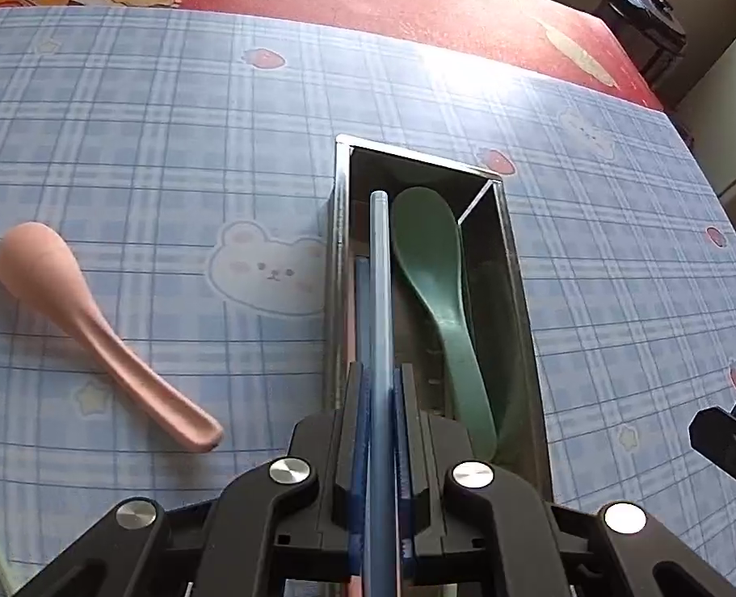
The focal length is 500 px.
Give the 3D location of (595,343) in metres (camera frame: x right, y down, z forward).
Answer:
(0.142, 0.031, 0.290)

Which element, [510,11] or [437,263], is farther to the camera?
[510,11]

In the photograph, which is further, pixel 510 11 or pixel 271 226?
pixel 510 11

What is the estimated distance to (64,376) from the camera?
7.29 inches

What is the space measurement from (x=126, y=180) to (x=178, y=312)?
8.3 centimetres

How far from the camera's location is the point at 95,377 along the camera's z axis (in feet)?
0.625

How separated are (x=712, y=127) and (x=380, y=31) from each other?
165.8cm

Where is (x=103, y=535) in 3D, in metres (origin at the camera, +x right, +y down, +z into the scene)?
(-0.039, 0.036, 0.060)

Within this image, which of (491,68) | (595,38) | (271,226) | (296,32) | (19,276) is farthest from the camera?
(595,38)

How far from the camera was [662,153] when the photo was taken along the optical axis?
17.59 inches

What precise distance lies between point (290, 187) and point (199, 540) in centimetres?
22.6

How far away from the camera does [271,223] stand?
255 mm

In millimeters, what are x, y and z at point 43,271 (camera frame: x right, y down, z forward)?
(-143, -8, 185)

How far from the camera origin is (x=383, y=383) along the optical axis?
4.70 inches

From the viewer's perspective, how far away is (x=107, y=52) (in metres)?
0.273

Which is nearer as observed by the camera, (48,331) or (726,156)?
(48,331)

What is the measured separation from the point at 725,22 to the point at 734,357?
6.038 ft

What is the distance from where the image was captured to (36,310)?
0.619 ft

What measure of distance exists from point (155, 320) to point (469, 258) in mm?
173

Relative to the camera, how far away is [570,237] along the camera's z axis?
12.89 inches

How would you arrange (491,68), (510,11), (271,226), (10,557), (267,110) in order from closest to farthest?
(10,557)
(271,226)
(267,110)
(491,68)
(510,11)

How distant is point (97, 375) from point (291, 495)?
0.157m

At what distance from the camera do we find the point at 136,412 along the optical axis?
0.624 feet
